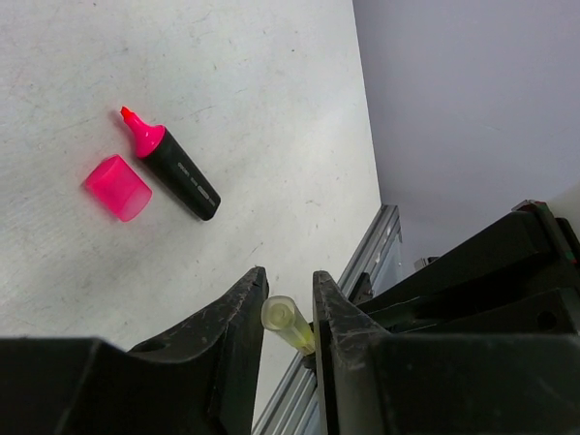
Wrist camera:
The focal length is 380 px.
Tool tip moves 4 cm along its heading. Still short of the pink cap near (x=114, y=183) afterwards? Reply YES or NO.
YES

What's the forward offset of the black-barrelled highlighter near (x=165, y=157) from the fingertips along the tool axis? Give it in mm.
108 mm

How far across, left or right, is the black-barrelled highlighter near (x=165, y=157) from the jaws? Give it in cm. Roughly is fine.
8 cm to the left

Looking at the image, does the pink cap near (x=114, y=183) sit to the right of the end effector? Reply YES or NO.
NO

